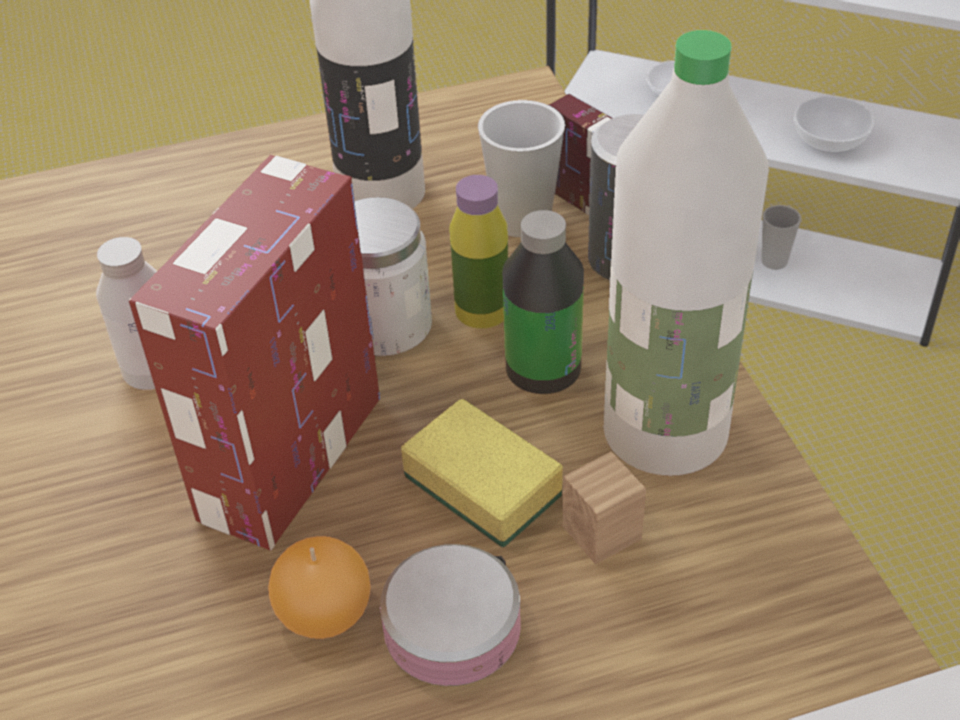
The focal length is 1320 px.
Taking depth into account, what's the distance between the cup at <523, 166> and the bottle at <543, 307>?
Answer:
My estimate is 17.0 centimetres.
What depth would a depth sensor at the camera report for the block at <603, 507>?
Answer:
It's 81.8 centimetres away.
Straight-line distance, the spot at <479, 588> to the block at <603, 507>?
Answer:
The distance is about 9.2 centimetres.
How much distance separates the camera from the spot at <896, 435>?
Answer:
I'd estimate 211.9 centimetres.
